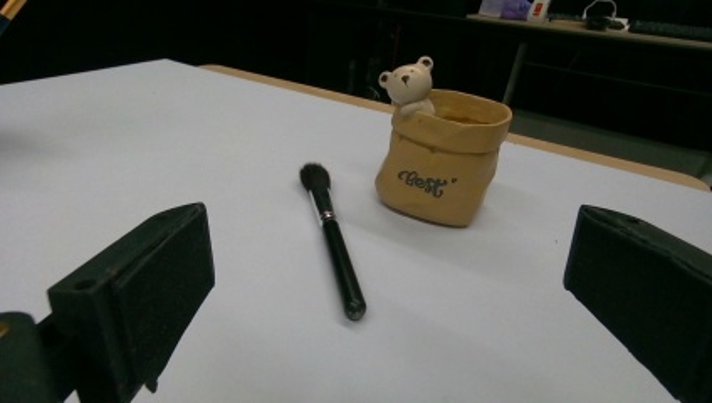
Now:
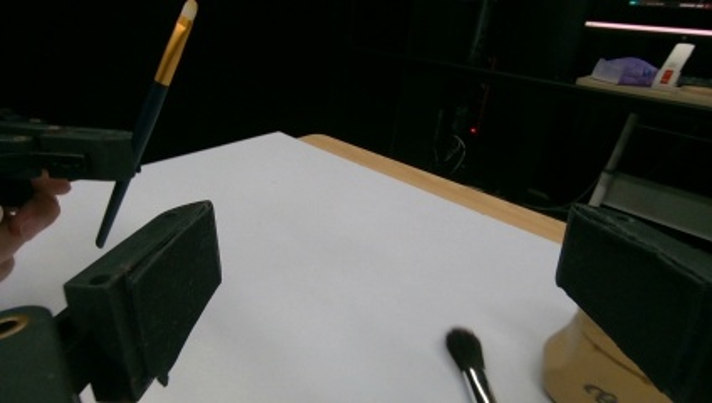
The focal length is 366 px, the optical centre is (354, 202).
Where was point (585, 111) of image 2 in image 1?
[482, 53]
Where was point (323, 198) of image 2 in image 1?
[205, 103]
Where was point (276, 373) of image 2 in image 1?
[136, 210]
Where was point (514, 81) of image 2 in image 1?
[409, 17]
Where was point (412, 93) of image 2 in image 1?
[320, 40]
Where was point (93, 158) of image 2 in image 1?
moved
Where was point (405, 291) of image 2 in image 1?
[273, 155]
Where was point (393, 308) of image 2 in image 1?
[259, 165]
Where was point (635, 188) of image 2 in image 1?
[527, 121]
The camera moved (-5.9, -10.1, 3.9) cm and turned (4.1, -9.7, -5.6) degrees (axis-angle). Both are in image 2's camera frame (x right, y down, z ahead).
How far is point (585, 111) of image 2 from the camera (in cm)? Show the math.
Same point in image 1: (482, 53)
Lens distortion: small
Without the rotation = (482, 53) rotated by (-4.1, 9.7, 5.6) degrees = (566, 89)
Parallax in y = 89 - 111 = -22 px
Pixels from centre = 89 - 202 = -113 px
Depth = (focal length * move down - pixels from centre * move ahead) / parallax = (366 * (-10.1) - (-113) * 3.9) / (-22) = (-3696.6 - (-440.7)) / (-22) = -3255.9 / (-22) = 148.0 cm
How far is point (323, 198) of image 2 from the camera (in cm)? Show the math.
Same point in image 1: (205, 103)
Lens distortion: small
Without the rotation = (205, 103) rotated by (-4.1, 9.7, 5.6) degrees = (283, 125)
Parallax in y = 125 - 198 = -73 px
Pixels from centre = 125 - 202 = -77 px
Depth = (focal length * move down - pixels from centre * move ahead) / parallax = (366 * (-10.1) - (-77) * 3.9) / (-73) = (-3696.6 - (-300.3)) / (-73) = -3396.3 / (-73) = 46.5 cm
